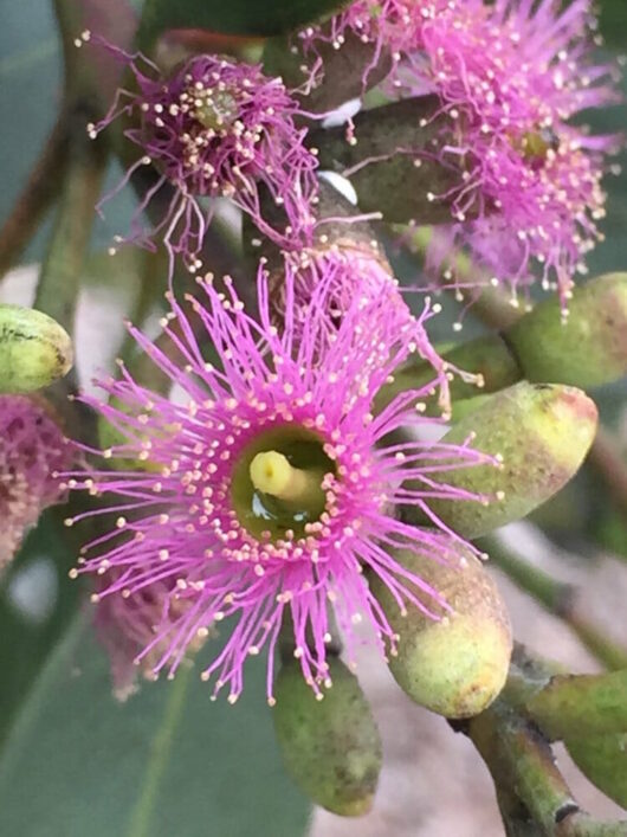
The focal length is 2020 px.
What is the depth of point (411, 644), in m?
0.122
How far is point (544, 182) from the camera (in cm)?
15.4
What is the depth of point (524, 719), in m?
0.128
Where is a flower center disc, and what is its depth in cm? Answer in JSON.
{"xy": [293, 494], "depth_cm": 13.1}
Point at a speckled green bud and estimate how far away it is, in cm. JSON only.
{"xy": [522, 452], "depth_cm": 12.4}
